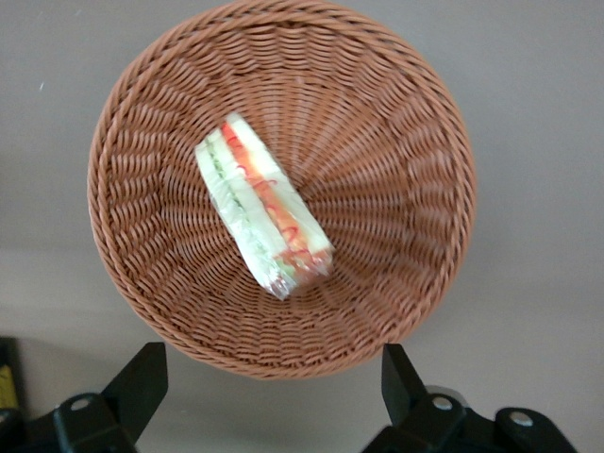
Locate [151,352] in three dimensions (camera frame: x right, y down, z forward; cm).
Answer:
(-5.7, 4.5, 13.5)

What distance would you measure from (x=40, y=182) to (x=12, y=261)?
88 millimetres

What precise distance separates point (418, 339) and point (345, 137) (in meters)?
0.210

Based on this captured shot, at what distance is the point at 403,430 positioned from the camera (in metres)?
0.087

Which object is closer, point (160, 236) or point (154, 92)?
point (154, 92)

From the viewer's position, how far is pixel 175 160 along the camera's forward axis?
1.018ft

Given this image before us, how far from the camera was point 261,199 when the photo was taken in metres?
0.233

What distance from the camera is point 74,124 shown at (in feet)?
1.039

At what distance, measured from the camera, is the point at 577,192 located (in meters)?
0.319

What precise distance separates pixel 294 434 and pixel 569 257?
0.329m

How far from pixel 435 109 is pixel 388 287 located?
5.95 inches

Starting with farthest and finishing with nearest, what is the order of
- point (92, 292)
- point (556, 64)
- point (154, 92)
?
1. point (92, 292)
2. point (556, 64)
3. point (154, 92)

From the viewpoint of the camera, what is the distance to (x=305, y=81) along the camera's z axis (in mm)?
291

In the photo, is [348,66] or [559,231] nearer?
[348,66]

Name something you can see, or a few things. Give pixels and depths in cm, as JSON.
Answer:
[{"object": "sandwich", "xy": [261, 208], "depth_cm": 22.8}, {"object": "reddish-brown wicker basket", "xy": [397, 142], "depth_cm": 30.2}]

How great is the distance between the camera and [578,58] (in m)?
0.291

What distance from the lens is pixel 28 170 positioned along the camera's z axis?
329mm

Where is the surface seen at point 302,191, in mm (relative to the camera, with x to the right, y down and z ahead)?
(-2, -34, 314)
